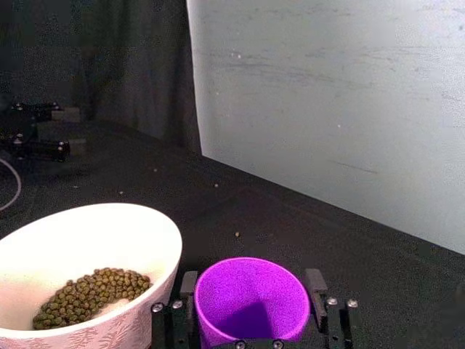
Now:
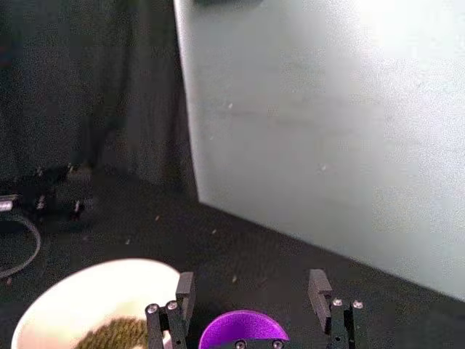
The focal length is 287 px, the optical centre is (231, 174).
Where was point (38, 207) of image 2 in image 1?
[15, 142]
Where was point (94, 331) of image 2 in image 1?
[74, 280]
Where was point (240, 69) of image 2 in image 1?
[251, 13]
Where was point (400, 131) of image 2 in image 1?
[429, 83]
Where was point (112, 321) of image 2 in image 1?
[96, 270]
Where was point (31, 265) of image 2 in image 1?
[15, 210]
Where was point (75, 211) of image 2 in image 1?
[59, 150]
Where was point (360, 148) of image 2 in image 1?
[380, 104]
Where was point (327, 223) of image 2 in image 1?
[336, 186]
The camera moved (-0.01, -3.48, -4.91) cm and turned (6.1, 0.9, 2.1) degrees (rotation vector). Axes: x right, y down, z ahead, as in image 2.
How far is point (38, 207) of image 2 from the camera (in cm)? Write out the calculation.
Same point in image 1: (15, 142)
Lens distortion: small
Corrected for the turn = (15, 142) rotated by (-6.1, -0.9, -2.1) degrees = (8, 181)
Parallax in x = 8 - 38 = -30 px
Pixels from centre = 8 - 231 = -223 px
Depth = (focal length * move right - pixels from centre * move ahead) / parallax = (287 * (-0.01) - (-223) * (-4.91)) / (-30) = (-2.87 - 1094.93) / (-30) = -1097.8 / (-30) = 36.6 cm
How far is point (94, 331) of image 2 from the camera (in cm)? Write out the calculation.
Same point in image 1: (74, 280)
Lens distortion: small
Corrected for the turn = (74, 280) rotated by (-6.1, -0.9, -2.1) degrees = (65, 324)
Parallax in x = 65 - 94 = -29 px
Pixels from centre = 65 - 231 = -166 px
Depth = (focal length * move right - pixels from centre * move ahead) / parallax = (287 * (-0.01) - (-166) * (-4.91)) / (-29) = (-2.87 - 815.06) / (-29) = -817.93 / (-29) = 28.2 cm
